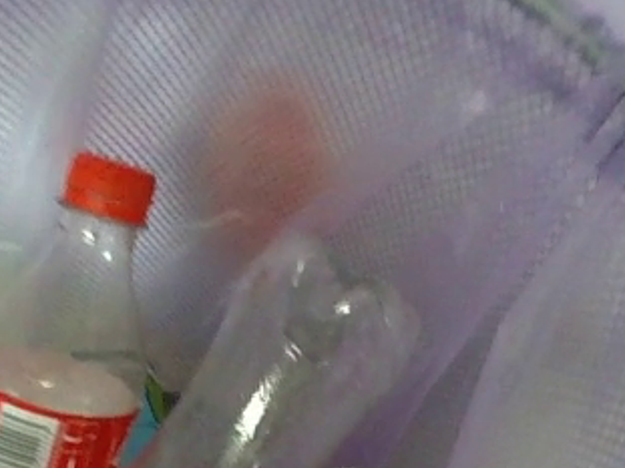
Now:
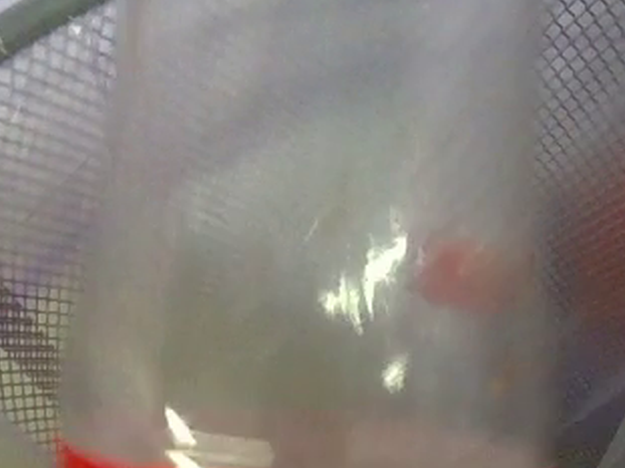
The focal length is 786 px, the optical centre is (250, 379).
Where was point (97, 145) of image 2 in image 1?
out of view
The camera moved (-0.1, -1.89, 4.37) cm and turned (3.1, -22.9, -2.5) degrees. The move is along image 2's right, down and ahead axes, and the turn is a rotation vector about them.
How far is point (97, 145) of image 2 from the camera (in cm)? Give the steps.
Same point in image 1: out of view, so can't triangulate
Depth ≈ 17.5 cm
